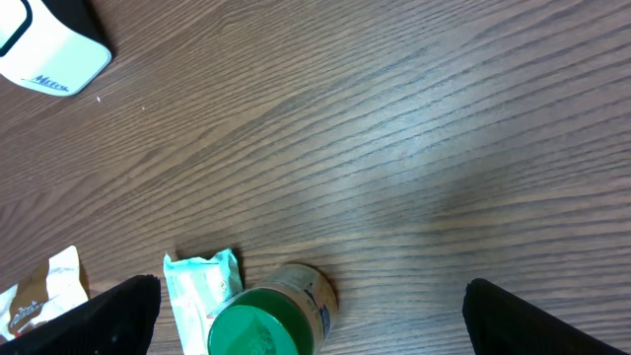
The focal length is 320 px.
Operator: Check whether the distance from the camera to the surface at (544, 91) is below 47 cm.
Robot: yes
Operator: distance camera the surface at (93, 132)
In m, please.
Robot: around 0.346 m
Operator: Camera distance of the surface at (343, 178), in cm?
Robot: around 25.3 cm
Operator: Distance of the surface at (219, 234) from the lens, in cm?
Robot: around 29.7 cm
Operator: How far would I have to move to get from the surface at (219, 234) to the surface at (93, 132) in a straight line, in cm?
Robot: around 19.0 cm
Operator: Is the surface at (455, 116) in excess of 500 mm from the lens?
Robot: no
